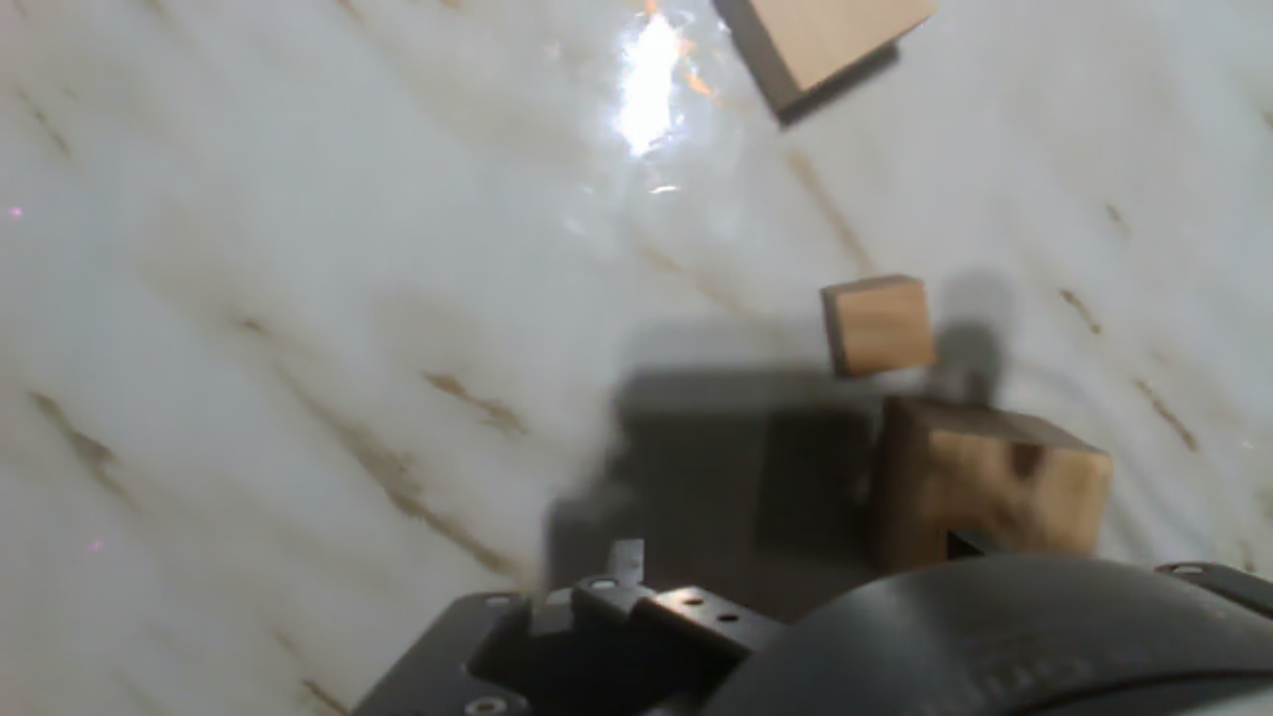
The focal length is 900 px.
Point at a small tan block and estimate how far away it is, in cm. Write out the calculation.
Pixel: (878, 307)
Endpoints: (871, 278), (886, 371)
Span in pixels = sqrt((886 - 871)^2 + (371 - 278)^2) = 94 px
True span: about 3.3 cm
Distance = focal length * true span / span in pixels = 900 * 3.3 / 94 = 31.6 cm
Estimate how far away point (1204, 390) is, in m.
0.342
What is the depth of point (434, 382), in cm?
34.0
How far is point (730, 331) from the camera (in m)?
0.337
